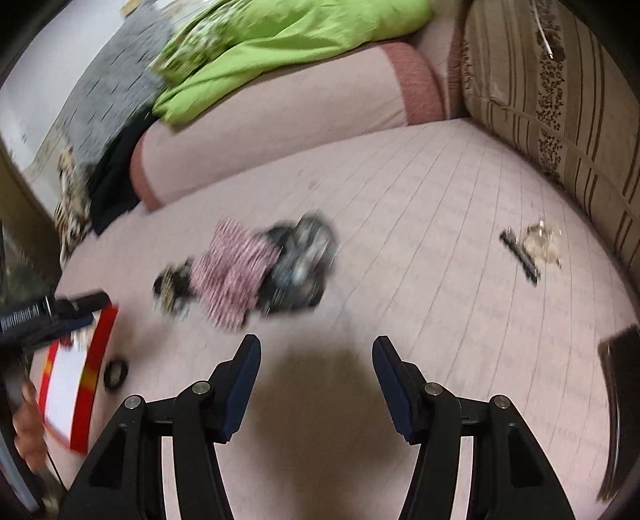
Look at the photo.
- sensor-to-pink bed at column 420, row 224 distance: 24 centimetres
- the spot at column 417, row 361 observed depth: 16 centimetres
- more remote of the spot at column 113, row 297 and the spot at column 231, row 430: the spot at column 113, row 297
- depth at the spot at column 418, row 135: 37 centimetres
